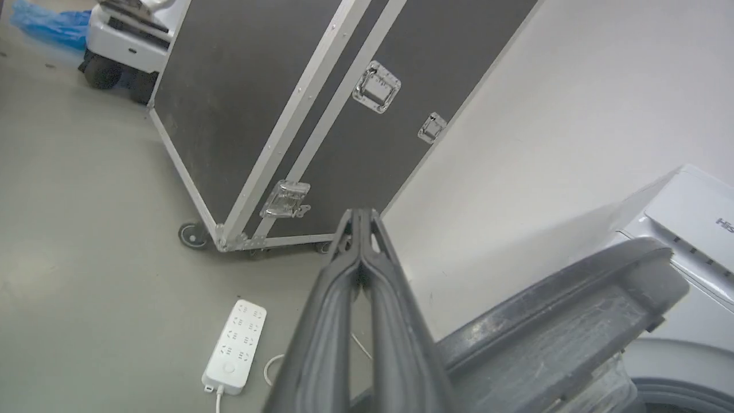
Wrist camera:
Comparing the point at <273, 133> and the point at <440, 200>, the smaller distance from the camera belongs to the point at <273, 133>.
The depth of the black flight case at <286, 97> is 25 in.
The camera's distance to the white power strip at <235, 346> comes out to 27 in.
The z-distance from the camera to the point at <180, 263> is 33 in.
